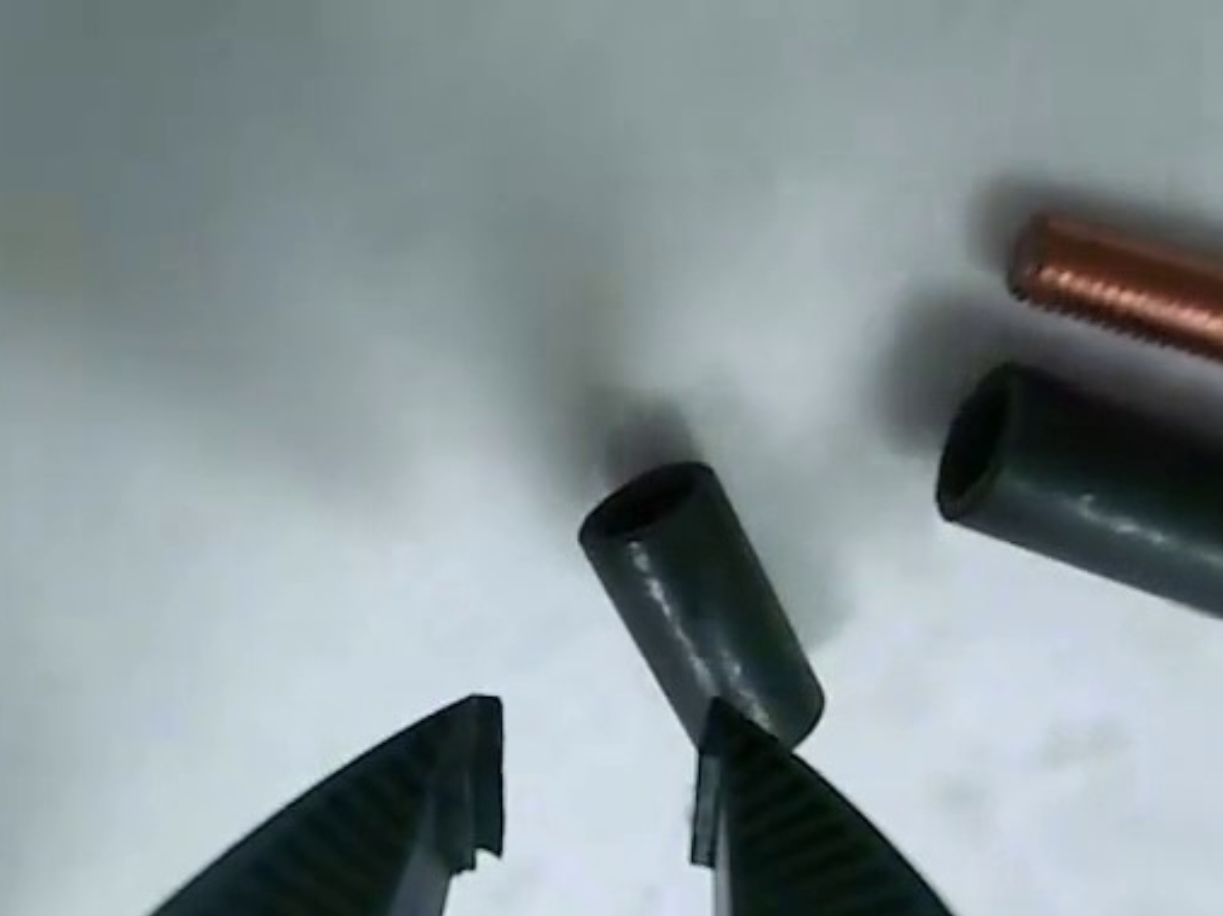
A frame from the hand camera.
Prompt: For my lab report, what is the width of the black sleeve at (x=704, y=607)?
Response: ~0.018 m

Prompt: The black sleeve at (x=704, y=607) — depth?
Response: ~0.125 m

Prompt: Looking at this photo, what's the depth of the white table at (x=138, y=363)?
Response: ~0.137 m

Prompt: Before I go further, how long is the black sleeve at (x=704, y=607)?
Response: ~0.033 m

